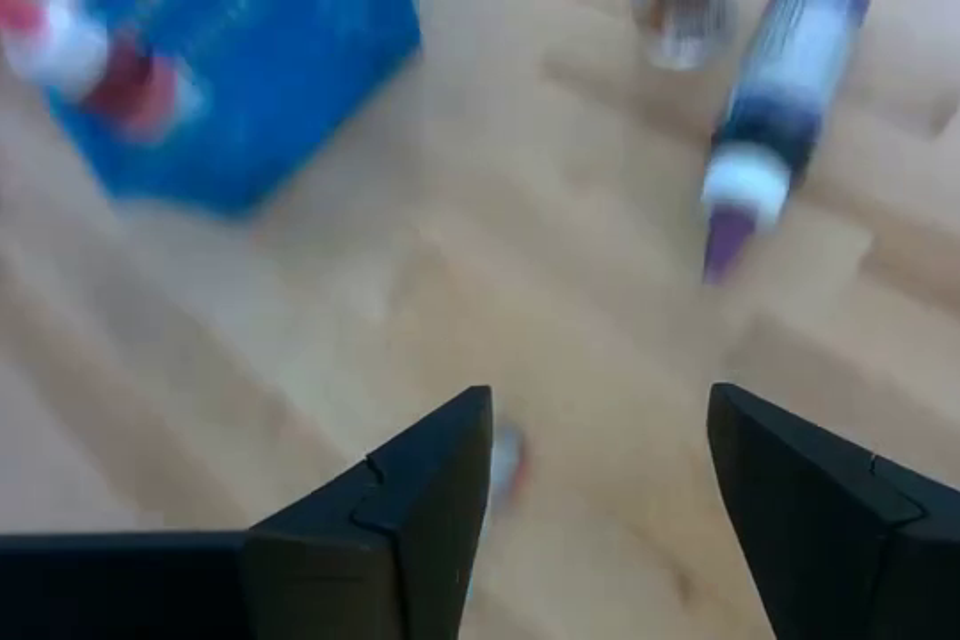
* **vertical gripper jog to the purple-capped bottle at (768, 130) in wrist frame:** 4.8 cm up.
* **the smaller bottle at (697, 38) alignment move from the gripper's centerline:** 4.3 cm right, then 8.1 cm up.
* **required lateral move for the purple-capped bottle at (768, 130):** Right.
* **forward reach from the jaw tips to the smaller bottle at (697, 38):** 15.6 cm.
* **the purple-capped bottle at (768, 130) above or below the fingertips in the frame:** Above.
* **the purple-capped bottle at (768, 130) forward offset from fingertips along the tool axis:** 10.3 cm.
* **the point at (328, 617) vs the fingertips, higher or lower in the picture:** Lower.
